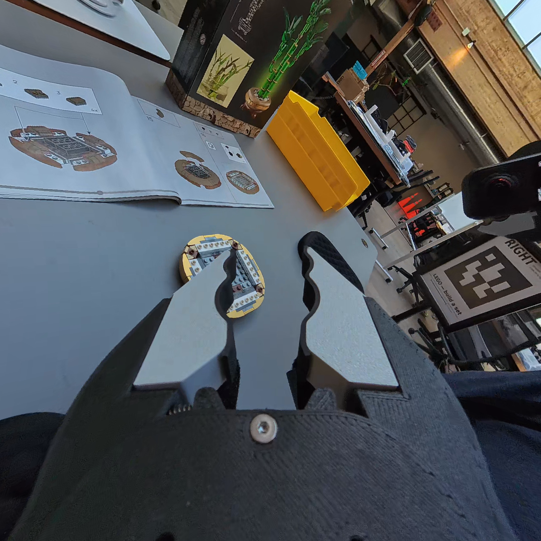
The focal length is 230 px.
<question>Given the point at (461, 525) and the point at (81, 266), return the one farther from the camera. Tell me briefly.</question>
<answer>The point at (81, 266) is deeper.</answer>
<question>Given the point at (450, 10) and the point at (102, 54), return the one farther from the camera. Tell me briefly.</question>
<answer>The point at (450, 10) is deeper.</answer>
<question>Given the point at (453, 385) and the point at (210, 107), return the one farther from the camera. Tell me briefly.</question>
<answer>The point at (210, 107) is deeper.</answer>
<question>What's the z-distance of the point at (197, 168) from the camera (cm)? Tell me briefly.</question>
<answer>Around 32.8 centimetres.</answer>
